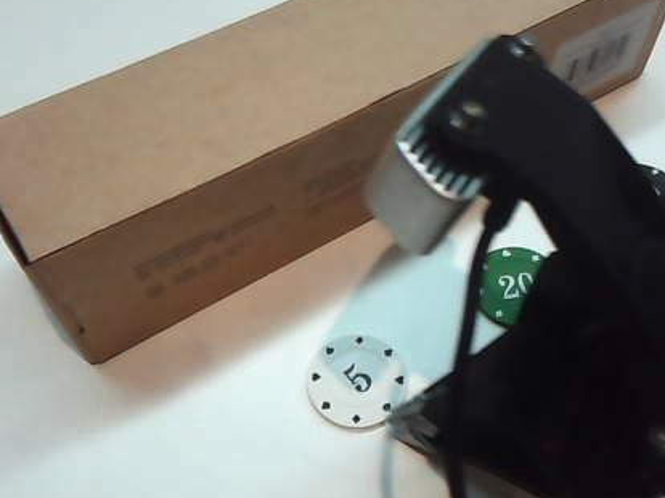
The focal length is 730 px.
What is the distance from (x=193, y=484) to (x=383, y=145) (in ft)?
0.470

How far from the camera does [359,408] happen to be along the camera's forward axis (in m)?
0.269

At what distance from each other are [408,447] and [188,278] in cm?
10.3

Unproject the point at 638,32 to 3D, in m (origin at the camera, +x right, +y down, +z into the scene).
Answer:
(0.138, -0.098, 0.332)

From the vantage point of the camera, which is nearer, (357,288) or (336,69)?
(336,69)

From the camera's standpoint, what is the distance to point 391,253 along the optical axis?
30.8cm

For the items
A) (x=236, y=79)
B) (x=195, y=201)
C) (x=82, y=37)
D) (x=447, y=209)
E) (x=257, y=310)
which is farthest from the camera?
(x=82, y=37)

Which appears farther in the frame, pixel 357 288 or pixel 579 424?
pixel 357 288

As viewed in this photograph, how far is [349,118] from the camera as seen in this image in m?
0.262

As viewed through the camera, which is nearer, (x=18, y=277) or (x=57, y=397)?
(x=57, y=397)

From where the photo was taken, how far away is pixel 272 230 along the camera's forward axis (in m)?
0.282

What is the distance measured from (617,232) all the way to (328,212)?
0.144m

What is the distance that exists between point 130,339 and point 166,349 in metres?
0.014

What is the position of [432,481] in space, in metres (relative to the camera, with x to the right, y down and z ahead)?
(0.036, 0.083, 0.253)

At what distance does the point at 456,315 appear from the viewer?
29.0cm

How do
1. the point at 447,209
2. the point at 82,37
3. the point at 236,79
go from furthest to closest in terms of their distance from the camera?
the point at 82,37 > the point at 236,79 > the point at 447,209

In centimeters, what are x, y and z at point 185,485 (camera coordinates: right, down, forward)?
(-5.2, 8.3, 25.4)

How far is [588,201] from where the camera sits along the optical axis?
0.165m

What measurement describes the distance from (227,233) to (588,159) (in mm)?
140

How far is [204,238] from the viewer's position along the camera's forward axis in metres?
0.264

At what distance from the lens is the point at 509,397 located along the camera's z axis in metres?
0.181

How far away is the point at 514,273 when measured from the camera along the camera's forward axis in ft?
0.980

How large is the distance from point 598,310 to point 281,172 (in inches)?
5.07
